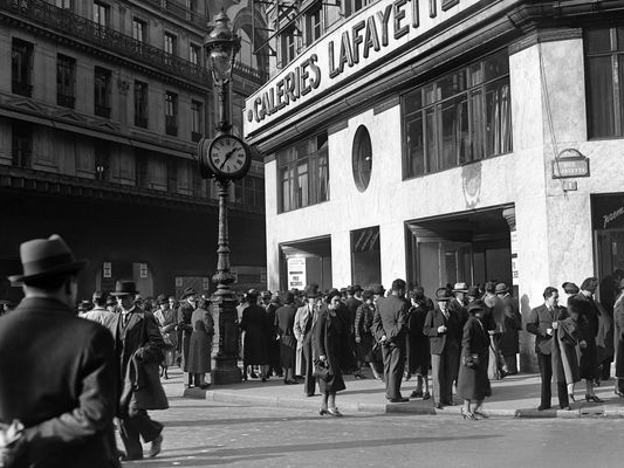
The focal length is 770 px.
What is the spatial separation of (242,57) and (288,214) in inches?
947

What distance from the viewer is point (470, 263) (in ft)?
65.2

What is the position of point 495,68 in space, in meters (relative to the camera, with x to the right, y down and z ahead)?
(3.94, -3.55, 16.56)

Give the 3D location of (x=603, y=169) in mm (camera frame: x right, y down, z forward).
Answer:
(5589, -1246, 14781)

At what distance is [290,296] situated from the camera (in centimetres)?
1676

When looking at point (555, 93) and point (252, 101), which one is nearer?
point (555, 93)

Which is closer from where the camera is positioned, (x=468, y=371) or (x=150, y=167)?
(x=468, y=371)

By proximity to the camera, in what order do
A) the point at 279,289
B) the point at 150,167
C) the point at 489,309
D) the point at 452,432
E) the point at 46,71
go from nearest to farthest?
the point at 452,432, the point at 489,309, the point at 279,289, the point at 46,71, the point at 150,167

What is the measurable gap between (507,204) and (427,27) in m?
4.70

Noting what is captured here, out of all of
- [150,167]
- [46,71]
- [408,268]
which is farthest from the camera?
[150,167]

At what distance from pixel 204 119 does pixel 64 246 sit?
43.5 meters

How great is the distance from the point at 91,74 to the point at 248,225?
452 inches

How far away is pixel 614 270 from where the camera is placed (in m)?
14.8

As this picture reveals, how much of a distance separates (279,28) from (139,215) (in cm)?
1189

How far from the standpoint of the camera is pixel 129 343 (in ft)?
27.3

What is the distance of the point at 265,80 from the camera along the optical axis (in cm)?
4829

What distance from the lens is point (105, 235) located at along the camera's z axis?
34840 millimetres

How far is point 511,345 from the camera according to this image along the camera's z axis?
49.1ft

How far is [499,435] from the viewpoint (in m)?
9.27

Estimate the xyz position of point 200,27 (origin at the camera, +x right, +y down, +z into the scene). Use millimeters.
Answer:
(-6644, -12345, 46371)

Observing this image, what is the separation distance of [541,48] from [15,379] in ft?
45.5

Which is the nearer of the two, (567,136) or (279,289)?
(567,136)

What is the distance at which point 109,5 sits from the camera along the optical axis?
39479 mm
